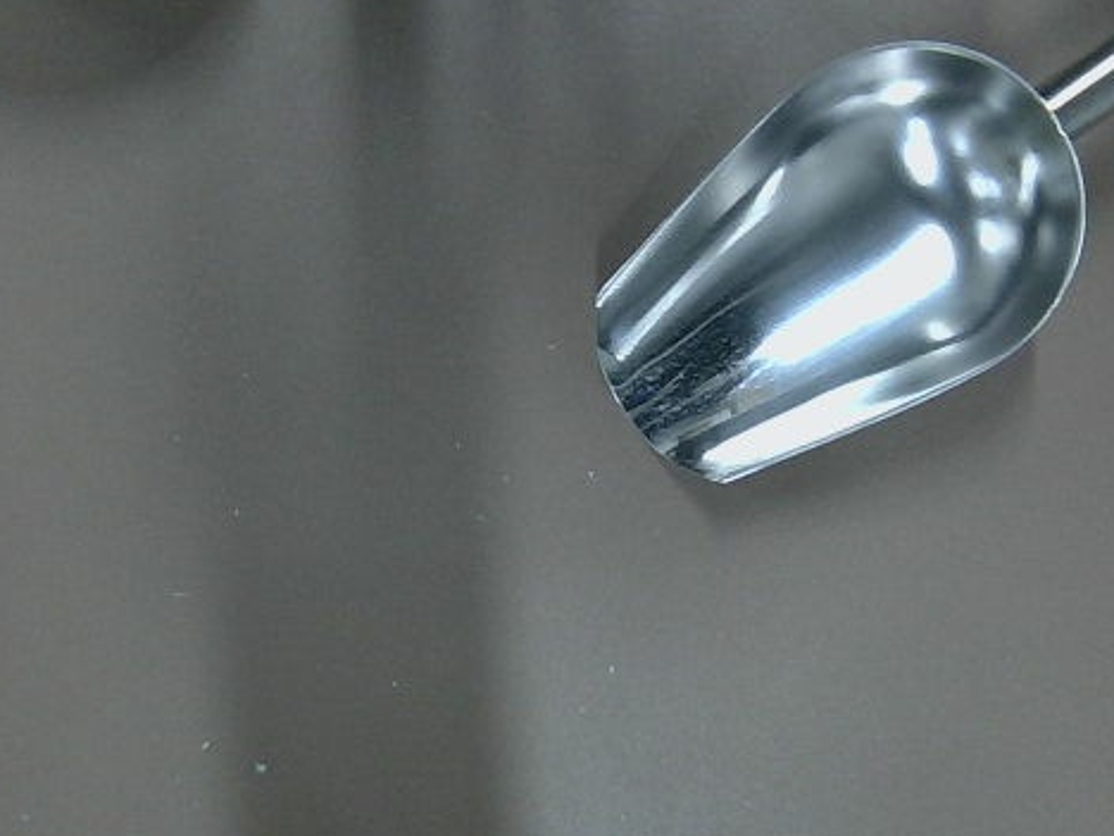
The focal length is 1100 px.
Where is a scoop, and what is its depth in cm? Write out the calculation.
Location: (848, 263)
Edges: (902, 43), (1073, 272)
Size in pixels = sqrt((1073 - 902)^2 + (272 - 43)^2) = 286 px
Real size: about 8.1 cm
Depth = focal length * real size / size in pixels = 1100 * 8.1 / 286 = 31.2 cm
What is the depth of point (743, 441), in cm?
33.8
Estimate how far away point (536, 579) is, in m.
0.354
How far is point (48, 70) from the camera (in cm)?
35.2
